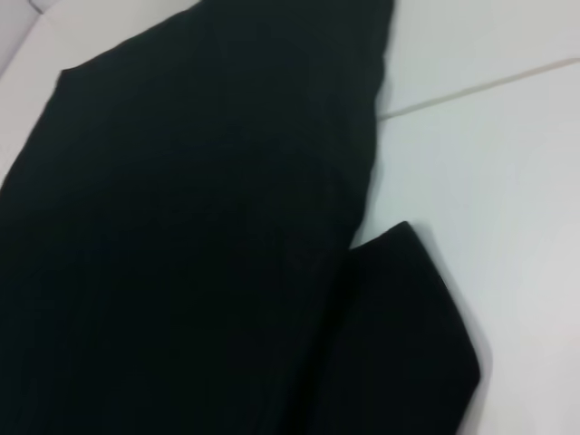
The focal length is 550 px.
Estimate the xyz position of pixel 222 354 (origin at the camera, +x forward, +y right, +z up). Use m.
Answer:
(0.349, -0.046, -0.086)

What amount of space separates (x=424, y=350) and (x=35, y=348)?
1.110 feet

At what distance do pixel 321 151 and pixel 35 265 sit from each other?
0.316 metres

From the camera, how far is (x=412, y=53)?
0.420m

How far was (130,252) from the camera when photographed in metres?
0.468

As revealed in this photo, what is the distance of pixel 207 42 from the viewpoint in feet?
2.029

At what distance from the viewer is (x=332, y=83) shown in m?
0.449

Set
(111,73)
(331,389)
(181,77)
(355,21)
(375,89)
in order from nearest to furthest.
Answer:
(331,389) → (375,89) → (355,21) → (181,77) → (111,73)

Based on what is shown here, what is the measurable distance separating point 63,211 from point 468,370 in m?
0.454

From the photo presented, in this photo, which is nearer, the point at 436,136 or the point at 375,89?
the point at 436,136

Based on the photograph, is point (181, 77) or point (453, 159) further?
point (181, 77)

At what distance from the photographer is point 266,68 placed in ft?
1.699

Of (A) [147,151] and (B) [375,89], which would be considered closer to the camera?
(B) [375,89]

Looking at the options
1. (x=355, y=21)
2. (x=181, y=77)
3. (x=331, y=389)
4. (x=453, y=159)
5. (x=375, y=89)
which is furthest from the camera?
(x=181, y=77)

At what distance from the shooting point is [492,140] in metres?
0.334

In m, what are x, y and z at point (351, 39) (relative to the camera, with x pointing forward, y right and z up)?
(0.471, 0.048, 0.154)

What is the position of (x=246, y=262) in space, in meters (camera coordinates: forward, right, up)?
(0.384, -0.034, -0.030)

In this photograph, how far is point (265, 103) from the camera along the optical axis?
0.485 meters

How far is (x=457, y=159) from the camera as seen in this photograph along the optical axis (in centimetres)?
33.9

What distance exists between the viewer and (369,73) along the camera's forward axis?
431 millimetres

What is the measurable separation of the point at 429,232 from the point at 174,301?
0.632 feet

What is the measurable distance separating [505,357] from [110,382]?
0.269 meters

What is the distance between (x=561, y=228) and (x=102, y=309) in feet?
1.110
